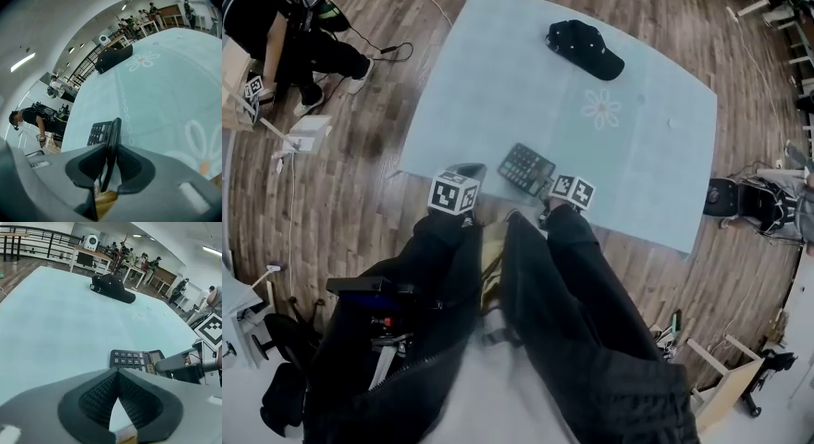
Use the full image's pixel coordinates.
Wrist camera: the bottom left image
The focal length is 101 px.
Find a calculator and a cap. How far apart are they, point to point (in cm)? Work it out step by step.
Calculator: at (133, 359), depth ≈ 26.6 cm
Cap: at (113, 289), depth ≈ 54.4 cm
Gap across the image ≈ 28.1 cm
Depth gap = 54.4 - 26.6 = 27.8 cm
Distance = √(gap across the image² + depth gap²) = √(28.1² + 27.8²) = 39.5 cm
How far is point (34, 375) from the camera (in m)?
0.15
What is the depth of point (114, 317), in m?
0.43
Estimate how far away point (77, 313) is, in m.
0.36
